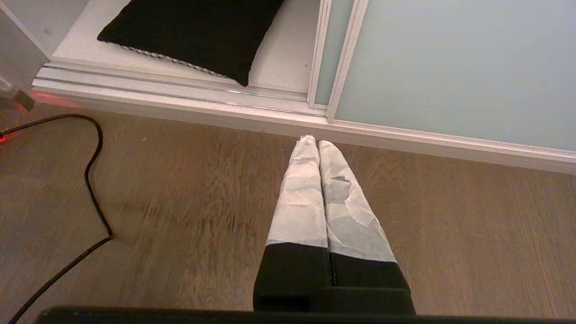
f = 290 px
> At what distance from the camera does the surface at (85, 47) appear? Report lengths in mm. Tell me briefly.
The depth of the surface at (85, 47) is 848mm.
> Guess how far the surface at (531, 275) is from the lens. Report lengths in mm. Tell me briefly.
From the lens, the surface at (531, 275) is about 721mm away.
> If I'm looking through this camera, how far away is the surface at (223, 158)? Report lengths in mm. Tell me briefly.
From where the picture was taken, the surface at (223, 158) is about 810mm away.
